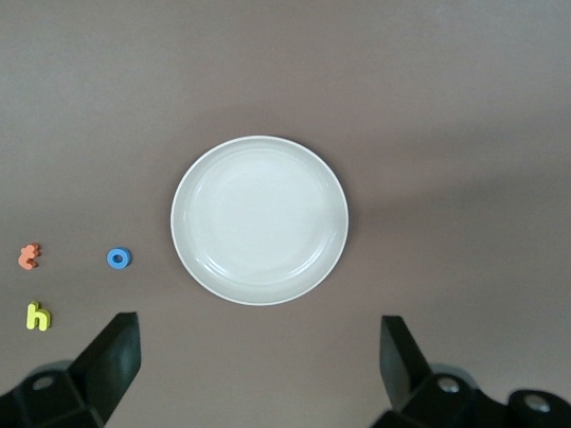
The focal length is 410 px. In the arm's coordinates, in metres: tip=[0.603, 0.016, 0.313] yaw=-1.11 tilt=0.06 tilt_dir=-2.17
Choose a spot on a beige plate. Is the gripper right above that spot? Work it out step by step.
Beige plate: at (260, 220)
Where the gripper would land: (271, 183)
Gap right in the image ≈ -0.014 m
Gap up in the image ≈ -0.044 m
Image right, in the arm's axes = (cos(yaw), sin(yaw)) = (cos(-1.11), sin(-1.11)) = (0.445, -0.896)
Image up, in the arm's axes = (-sin(yaw), cos(yaw)) = (0.896, 0.445)
Move = gap right × image right + gap up × image up = -0.014 × (0.445, -0.896) + (-0.044) × (0.896, 0.445) = (-0.046, -0.007) m
Goal = tip + move = (0.603, 0.016) + (-0.046, -0.007) = (0.557, 0.009) m
Distance to move = √((-0.046)² + (-0.007)²) = 0.047 m
Lined up (within 0.02 m)? 0.047 ≥ 0.02, so no
